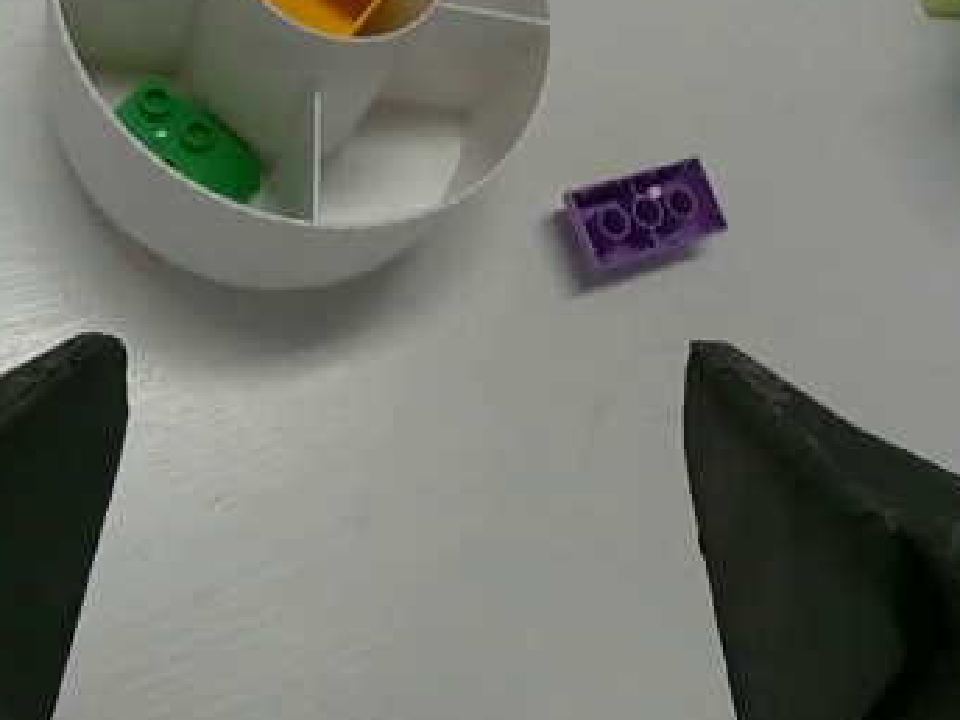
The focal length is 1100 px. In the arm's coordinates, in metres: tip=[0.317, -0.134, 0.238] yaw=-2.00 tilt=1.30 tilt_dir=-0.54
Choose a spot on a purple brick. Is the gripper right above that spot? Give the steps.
Purple brick: at (648, 213)
Going straight down, the gripper lands at: (170, 545)
Offset right in the picture ≈ 0.167 m
Offset up in the picture ≈ 0.130 m
Picture right, in the arm's axes = (cos(yaw), sin(yaw)) = (cos(-2.00), sin(-2.00)) = (-0.416, -0.909)
Picture up, in the arm's axes = (-sin(yaw), cos(yaw)) = (0.909, -0.416)
Move = offset right · picture right + offset up · picture up = 0.167 · (-0.416, -0.909) + 0.130 · (0.909, -0.416) = (0.049, -0.206) m
Target = tip + move = (0.317, -0.134) + (0.049, -0.206) = (0.366, -0.340) m
Distance to move = √(0.049² + (-0.206)²) = 0.212 m
Lined up (within 0.02 m)? 0.212 ≥ 0.02, so no
